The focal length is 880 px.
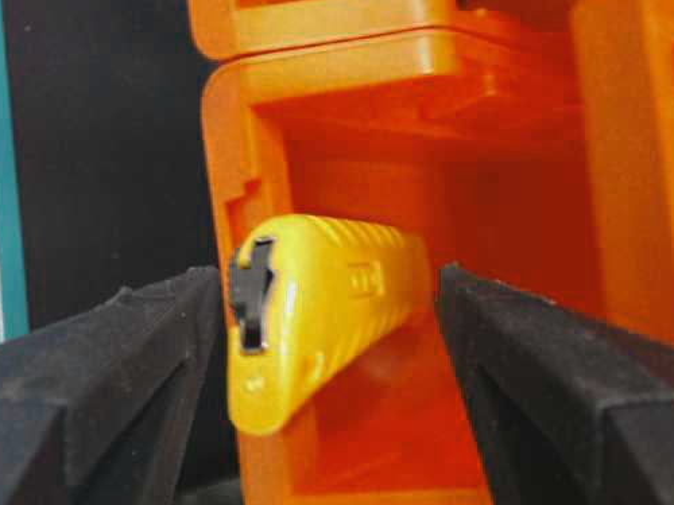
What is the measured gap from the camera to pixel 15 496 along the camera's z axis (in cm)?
7.6

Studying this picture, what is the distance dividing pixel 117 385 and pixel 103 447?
0.038 ft

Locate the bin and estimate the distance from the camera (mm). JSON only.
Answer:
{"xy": [352, 72], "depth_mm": 187}

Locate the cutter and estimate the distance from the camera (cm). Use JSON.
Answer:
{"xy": [313, 315], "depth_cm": 16.2}

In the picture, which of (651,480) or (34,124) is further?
(34,124)

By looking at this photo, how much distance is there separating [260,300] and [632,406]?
82 mm

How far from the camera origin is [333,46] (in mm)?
187

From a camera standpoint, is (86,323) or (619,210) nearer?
(86,323)

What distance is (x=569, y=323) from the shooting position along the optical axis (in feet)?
0.38

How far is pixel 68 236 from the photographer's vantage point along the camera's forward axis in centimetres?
32.3

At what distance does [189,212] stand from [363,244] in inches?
7.38

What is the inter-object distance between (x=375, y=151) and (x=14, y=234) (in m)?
0.14

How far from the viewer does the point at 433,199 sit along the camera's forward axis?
0.30 metres

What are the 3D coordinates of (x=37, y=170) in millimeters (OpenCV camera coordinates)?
(-109, -30, 316)

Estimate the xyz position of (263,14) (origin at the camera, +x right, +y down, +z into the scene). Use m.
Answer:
(-0.016, -0.051, 0.189)

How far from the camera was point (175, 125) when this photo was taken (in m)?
0.37

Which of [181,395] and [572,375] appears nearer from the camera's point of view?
[572,375]

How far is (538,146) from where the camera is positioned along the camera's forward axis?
28.4 cm

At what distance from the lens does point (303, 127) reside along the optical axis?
210mm
